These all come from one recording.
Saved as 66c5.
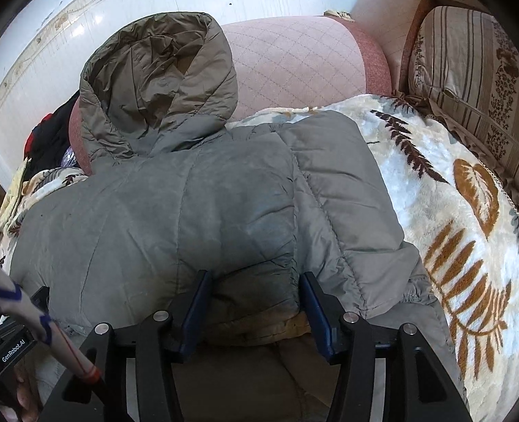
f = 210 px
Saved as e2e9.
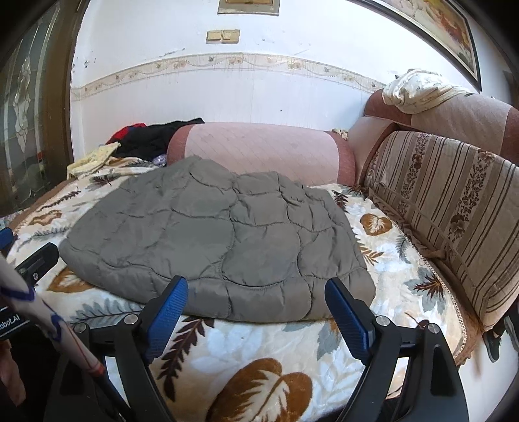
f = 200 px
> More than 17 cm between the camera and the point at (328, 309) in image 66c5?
No.
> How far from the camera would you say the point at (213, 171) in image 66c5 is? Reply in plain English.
The camera is 13.4 cm from the point at (213, 171) in image 66c5.
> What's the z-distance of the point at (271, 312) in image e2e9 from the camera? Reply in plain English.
Somewhere near 22.4 cm.
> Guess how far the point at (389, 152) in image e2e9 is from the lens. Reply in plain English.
It's roughly 61.4 cm from the lens.
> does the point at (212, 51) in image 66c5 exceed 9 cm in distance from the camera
Yes.
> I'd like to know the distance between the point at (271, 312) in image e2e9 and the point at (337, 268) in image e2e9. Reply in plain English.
Roughly 10.6 cm.
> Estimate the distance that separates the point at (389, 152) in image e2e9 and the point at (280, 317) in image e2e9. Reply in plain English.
Around 73.7 cm, point to point.
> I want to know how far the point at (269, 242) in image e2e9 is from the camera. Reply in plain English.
Roughly 26.4 cm.
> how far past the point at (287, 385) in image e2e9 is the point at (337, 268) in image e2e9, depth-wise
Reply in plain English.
The point at (337, 268) in image e2e9 is farther by 7.1 cm.
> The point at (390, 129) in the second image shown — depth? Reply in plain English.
That's 63.9 cm.
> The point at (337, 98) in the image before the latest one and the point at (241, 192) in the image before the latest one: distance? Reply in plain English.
That's roughly 37.5 cm.
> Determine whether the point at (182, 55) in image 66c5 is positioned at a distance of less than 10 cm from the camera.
No.
